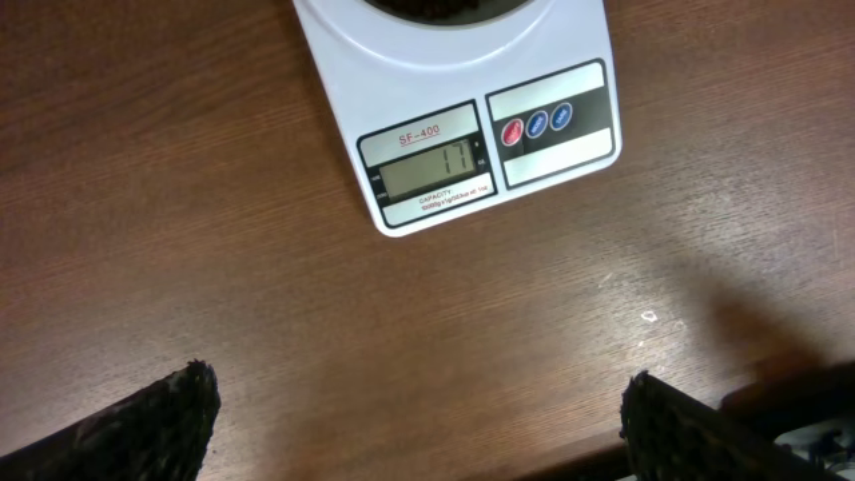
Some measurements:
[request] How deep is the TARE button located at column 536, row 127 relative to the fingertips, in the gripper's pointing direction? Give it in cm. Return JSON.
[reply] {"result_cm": 17.6}
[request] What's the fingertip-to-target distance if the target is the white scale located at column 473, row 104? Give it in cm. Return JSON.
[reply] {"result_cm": 17.7}
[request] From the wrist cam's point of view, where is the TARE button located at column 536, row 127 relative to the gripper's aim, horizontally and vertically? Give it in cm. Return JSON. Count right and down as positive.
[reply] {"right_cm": 6.1, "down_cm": -2.2}
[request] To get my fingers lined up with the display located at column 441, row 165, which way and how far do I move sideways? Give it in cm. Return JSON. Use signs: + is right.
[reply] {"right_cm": 0.8}
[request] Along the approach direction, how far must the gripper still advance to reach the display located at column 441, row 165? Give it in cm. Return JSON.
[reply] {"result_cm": 16.7}
